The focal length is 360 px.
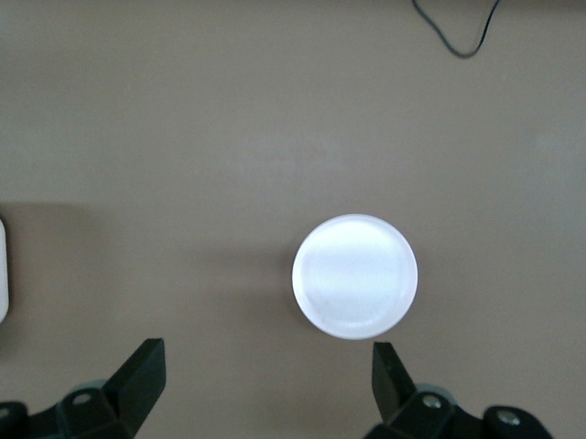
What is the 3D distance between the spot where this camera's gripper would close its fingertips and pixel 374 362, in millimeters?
48

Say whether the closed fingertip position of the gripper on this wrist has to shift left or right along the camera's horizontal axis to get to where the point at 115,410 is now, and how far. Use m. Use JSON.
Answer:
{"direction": "left", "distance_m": 0.046}

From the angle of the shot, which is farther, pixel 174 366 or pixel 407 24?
pixel 174 366

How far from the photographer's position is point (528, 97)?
1.709ft

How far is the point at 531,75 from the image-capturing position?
0.519 metres

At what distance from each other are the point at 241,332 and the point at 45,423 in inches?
18.21

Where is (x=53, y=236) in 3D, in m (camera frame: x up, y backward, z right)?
(-0.024, -0.543, -0.374)

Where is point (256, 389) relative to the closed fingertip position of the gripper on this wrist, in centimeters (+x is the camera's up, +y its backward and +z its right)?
(-20.5, -39.0, -5.0)

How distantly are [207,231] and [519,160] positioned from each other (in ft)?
1.583

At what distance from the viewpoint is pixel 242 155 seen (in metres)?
0.532

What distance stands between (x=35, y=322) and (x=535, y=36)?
87.5 cm

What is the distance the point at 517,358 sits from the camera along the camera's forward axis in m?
0.544

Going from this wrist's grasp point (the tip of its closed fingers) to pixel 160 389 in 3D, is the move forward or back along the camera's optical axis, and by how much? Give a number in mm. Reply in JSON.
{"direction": "back", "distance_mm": 20}

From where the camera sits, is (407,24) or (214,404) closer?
(407,24)

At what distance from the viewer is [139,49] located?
52.5 centimetres

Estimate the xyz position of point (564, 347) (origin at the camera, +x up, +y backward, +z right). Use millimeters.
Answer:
(-196, -542, 416)

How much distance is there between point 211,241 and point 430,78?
410mm

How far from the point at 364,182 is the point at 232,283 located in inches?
9.98

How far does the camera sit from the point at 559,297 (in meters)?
0.538

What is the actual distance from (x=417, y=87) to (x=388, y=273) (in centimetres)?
28.0

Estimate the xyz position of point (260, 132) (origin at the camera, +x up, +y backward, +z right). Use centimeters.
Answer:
(13.3, -53.0, -5.2)

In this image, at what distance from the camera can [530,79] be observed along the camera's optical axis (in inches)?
20.43

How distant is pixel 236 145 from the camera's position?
531mm

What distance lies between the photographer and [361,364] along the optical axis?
1.801ft
